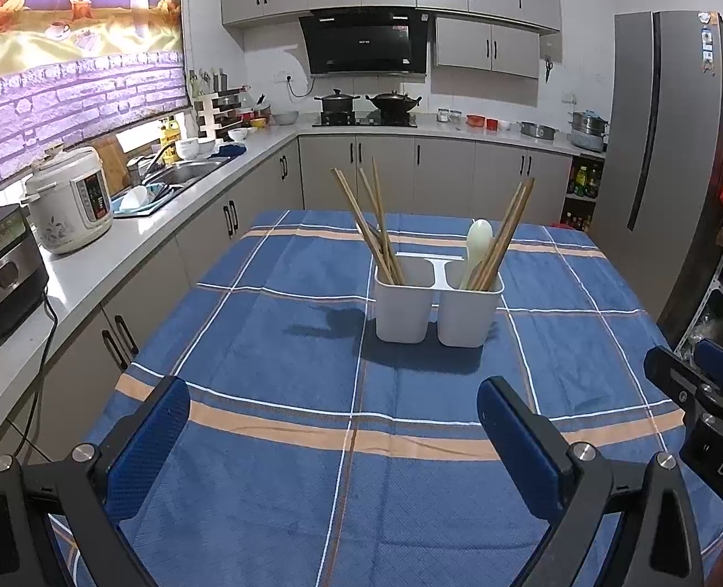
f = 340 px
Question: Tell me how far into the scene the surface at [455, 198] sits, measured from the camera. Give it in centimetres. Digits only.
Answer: 226.7

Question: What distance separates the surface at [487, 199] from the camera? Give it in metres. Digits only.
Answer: 2.240

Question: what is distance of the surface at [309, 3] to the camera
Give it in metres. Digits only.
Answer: 1.656

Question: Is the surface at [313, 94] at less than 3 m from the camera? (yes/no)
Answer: yes

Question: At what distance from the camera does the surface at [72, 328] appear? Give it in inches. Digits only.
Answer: 20.1

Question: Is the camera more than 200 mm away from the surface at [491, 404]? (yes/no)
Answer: no

